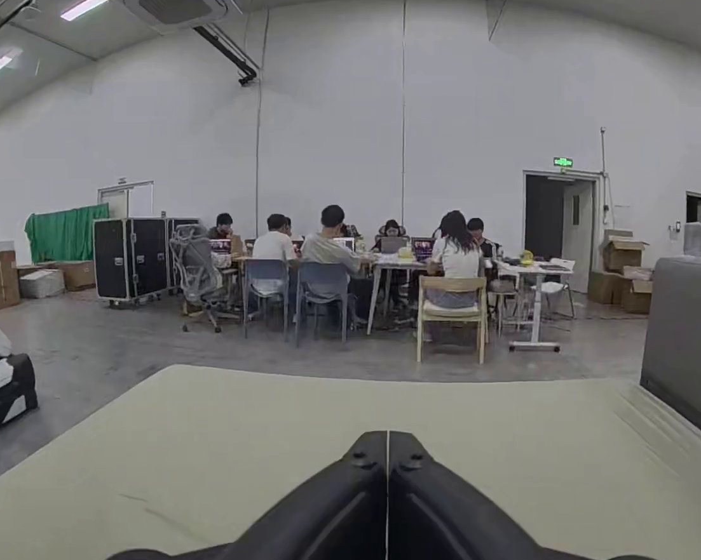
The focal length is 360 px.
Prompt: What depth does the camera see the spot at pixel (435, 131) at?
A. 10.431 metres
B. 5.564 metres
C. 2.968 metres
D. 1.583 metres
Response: B

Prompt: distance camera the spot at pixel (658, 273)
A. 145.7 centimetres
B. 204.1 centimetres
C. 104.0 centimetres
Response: C

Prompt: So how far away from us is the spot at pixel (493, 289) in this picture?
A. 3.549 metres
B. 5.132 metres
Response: A

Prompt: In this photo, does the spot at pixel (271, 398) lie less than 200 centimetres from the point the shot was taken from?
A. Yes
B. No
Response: A

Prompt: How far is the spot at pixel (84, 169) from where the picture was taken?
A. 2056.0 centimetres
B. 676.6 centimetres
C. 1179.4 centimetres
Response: B

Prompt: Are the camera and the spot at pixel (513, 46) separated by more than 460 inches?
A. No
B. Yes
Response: A

